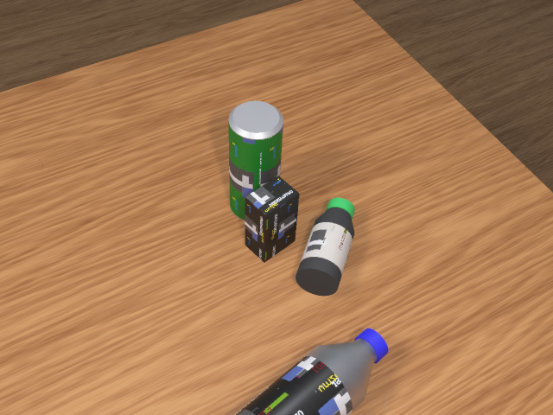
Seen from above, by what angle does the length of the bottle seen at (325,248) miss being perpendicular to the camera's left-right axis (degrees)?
15 deg

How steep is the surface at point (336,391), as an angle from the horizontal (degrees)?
33 deg

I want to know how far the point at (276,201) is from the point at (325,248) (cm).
6.8 centimeters

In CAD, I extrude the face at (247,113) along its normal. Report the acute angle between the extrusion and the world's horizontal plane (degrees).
90 deg

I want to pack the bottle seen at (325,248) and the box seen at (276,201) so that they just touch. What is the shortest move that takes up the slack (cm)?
1.6 centimeters

